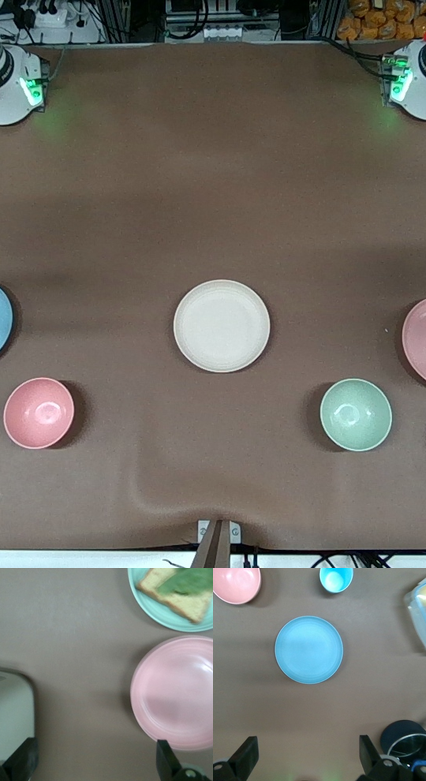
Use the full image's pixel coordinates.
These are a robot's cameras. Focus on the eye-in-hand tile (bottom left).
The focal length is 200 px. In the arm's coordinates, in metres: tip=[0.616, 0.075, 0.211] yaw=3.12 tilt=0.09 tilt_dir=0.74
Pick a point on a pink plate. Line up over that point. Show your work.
Pink plate: pixel (191, 693)
Going straight down, the gripper lands at: (112, 690)
Offset right in the image ≈ 0.144 m
Offset up in the image ≈ -0.005 m
Image right, in the arm's axes = (cos(yaw), sin(yaw)) = (cos(3.12), sin(3.12)) = (-1.000, 0.022)
Image up, in the arm's axes = (-sin(yaw), cos(yaw)) = (-0.022, -1.000)
Move = offset right * image right + offset up * image up = 0.144 * (-1.000, 0.022) + (-0.005) * (-0.022, -1.000) = (-0.144, 0.008) m
New position = tip + move = (0.616, 0.075) + (-0.144, 0.008) = (0.472, 0.083) m
Length of the move = sqrt((-0.144)^2 + 0.008^2) = 0.144 m
Already lined up (within 0.02 m)? 0.144 >= 0.02, so no
